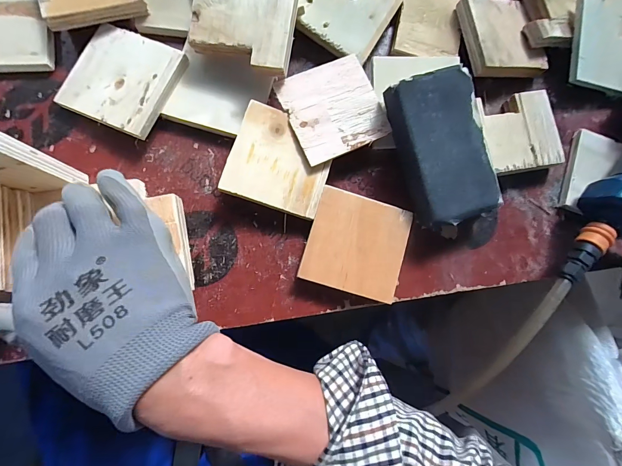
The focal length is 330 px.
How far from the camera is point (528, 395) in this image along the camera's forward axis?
18.90 inches

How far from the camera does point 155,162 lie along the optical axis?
31.7 centimetres

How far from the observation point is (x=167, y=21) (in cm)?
32.2

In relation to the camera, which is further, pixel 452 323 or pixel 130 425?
pixel 452 323

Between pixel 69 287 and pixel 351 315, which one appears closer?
pixel 69 287

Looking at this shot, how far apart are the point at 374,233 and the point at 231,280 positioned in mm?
141

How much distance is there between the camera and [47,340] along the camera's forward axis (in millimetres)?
190

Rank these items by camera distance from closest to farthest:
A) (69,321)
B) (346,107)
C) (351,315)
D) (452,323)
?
(69,321), (346,107), (452,323), (351,315)

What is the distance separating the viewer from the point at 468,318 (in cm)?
59.3

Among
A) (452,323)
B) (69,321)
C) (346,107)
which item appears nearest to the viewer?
(69,321)

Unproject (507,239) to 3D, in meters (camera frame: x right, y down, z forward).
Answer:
(0.203, 0.006, 0.326)

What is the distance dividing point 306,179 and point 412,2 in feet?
0.732

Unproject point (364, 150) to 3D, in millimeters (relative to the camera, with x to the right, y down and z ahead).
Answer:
(55, -85, 330)

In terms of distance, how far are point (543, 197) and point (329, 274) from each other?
0.245 meters

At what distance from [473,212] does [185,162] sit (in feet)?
0.909

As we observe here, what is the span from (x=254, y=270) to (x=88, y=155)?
18.8 cm

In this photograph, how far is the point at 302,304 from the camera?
308mm

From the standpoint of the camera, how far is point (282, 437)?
21.0 centimetres

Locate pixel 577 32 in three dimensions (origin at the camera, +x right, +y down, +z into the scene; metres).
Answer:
(0.276, -0.207, 0.321)

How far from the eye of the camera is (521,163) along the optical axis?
0.315 metres

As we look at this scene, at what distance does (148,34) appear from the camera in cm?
32.7

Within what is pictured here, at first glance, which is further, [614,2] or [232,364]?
[614,2]

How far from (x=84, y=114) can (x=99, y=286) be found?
19.3 cm
